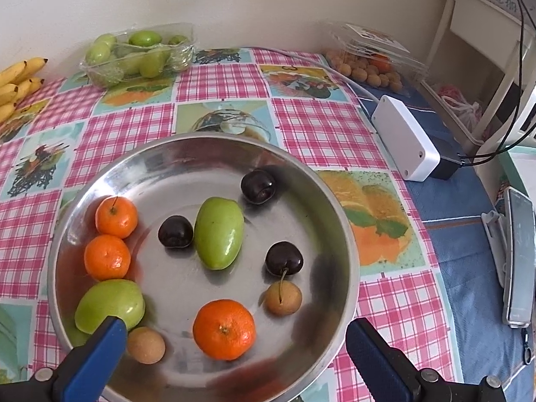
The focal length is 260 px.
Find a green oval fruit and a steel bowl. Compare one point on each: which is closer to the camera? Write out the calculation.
Green oval fruit: pixel (218, 231), depth ≈ 18.3 cm
Steel bowl: pixel (168, 177), depth ≈ 23.9 cm
Compare the depths: 18.3 < 23.9
Closer: green oval fruit
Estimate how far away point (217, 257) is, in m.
0.181
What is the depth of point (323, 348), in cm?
14.8
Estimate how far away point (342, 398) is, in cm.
15.6
